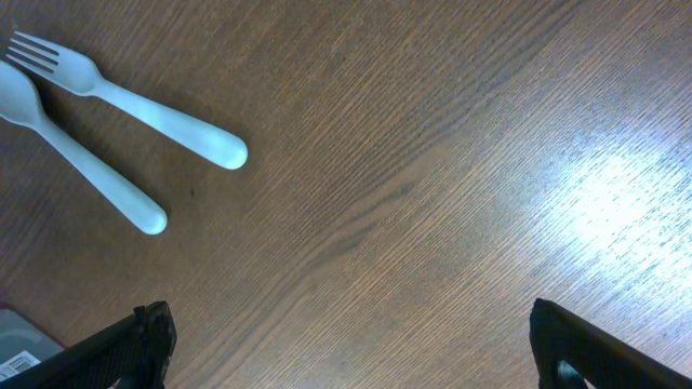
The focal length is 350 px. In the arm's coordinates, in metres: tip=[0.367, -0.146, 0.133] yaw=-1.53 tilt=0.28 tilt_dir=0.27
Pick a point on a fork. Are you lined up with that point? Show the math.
Fork: at (70, 70)
Where the gripper would land: (358, 213)
Gap right in the picture: about -0.185 m
Gap up in the picture: about 0.092 m
Picture right, in the arm's axes = (cos(yaw), sin(yaw)) = (cos(-1.53), sin(-1.53)) = (0.041, -0.999)
Picture up, in the arm's axes = (-sin(yaw), cos(yaw)) = (0.999, 0.041)
Move = gap right * picture right + gap up * picture up = -0.185 * (0.041, -0.999) + 0.092 * (0.999, 0.041) = (0.084, 0.189) m
Target = tip + move = (0.367, -0.146) + (0.084, 0.189) = (0.451, 0.043) m
Distance to move = sqrt(0.084^2 + 0.189^2) = 0.207 m
Lined up (within 0.02 m)? 0.207 >= 0.02, so no
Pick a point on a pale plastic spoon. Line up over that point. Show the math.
Pale plastic spoon: at (23, 112)
Where the gripper would land: (358, 213)
Gap right in the picture: about -0.221 m
Gap up in the picture: about 0.065 m
Picture right, in the arm's axes = (cos(yaw), sin(yaw)) = (cos(-1.53), sin(-1.53)) = (0.041, -0.999)
Picture up, in the arm's axes = (-sin(yaw), cos(yaw)) = (0.999, 0.041)
Move = gap right * picture right + gap up * picture up = -0.221 * (0.041, -0.999) + 0.065 * (0.999, 0.041) = (0.056, 0.223) m
Target = tip + move = (0.367, -0.146) + (0.056, 0.223) = (0.423, 0.077) m
Distance to move = sqrt(0.056^2 + 0.223^2) = 0.230 m
Lined up to begin with (within 0.02 m)? 0.230 >= 0.02, so no
